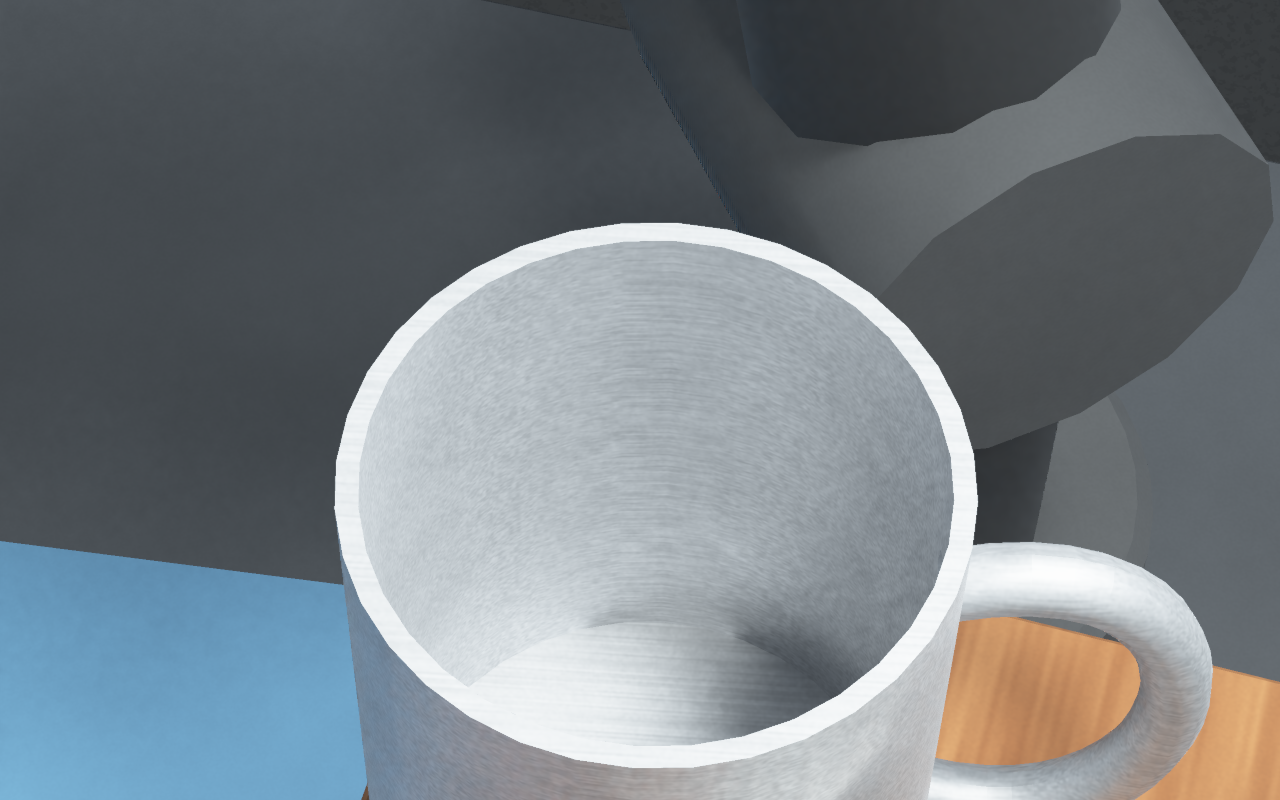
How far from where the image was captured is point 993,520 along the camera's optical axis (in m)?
0.729

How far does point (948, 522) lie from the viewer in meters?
0.449

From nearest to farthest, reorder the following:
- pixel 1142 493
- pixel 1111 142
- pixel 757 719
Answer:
pixel 757 719 → pixel 1111 142 → pixel 1142 493

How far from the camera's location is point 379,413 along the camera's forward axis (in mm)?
452

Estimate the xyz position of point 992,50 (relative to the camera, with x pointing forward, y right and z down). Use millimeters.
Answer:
(587, 60, -59)

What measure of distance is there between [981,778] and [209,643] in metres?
0.314

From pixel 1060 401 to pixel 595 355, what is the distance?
200 mm

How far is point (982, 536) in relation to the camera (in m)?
0.732

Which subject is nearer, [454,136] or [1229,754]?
[1229,754]

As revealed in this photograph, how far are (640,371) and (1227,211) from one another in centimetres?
18.2

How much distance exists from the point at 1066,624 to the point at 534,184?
19.1cm

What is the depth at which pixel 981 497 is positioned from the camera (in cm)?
71.8

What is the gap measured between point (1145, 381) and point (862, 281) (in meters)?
0.235

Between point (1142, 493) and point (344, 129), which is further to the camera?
point (344, 129)

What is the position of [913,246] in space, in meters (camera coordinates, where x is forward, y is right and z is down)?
(0.601, 0.048, -0.027)

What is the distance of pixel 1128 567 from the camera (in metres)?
0.456

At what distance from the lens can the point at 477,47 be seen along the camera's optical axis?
0.882 meters

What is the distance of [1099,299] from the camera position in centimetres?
64.0

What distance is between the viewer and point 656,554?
1.746 feet

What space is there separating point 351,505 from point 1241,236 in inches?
10.05

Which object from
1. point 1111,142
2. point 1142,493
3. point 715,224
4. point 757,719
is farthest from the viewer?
point 715,224

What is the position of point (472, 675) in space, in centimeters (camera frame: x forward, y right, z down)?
(54.1, -2.6, 4.3)
